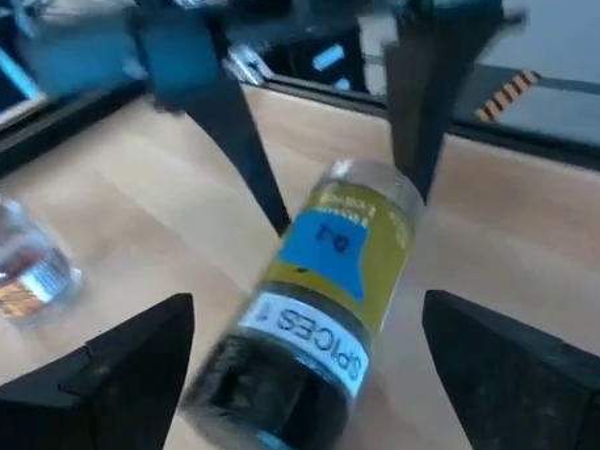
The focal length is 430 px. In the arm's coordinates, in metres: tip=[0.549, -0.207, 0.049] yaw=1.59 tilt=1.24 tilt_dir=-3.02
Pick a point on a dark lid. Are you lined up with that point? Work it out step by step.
Dark lid: pixel (263, 398)
Going straight down, the gripper lands at: (317, 324)
Gap right in the picture ≈ -0.015 m
Gap up in the picture ≈ -0.018 m
Picture right, in the arm's axes = (cos(yaw), sin(yaw)) = (cos(1.59), sin(1.59)) = (-0.019, 1.000)
Picture up, in the arm's axes = (-sin(yaw), cos(yaw)) = (-1.000, -0.019)
Move = gap right × picture right + gap up × picture up = -0.015 × (-0.019, 1.000) + (-0.018) × (-1.000, -0.019) = (0.018, -0.015) m
Target = tip + move = (0.549, -0.207) + (0.018, -0.015) = (0.567, -0.222) m
Length of the move = √(0.018² + (-0.015)²) = 0.023 m
Lined up (within 0.02 m)? 0.023 ≥ 0.02, so no
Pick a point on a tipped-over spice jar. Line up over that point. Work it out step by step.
Tipped-over spice jar: pixel (311, 297)
Going straight down, the gripper lands at: (317, 324)
Gap right in the picture ≈ 0.000 m
Gap up in the picture ≈ 0.009 m
Picture right, in the arm's axes = (cos(yaw), sin(yaw)) = (cos(1.59), sin(1.59)) = (-0.019, 1.000)
Picture up, in the arm's axes = (-sin(yaw), cos(yaw)) = (-1.000, -0.019)
Move = gap right × picture right + gap up × picture up = 0.000 × (-0.019, 1.000) + 0.009 × (-1.000, -0.019) = (-0.009, 0.000) m
Target = tip + move = (0.549, -0.207) + (-0.009, 0.000) = (0.540, -0.207) m
Length of the move = √((-0.009)² + 0.000²) = 0.009 m
Already lined up (within 0.02 m)? 0.009 < 0.02, so yes
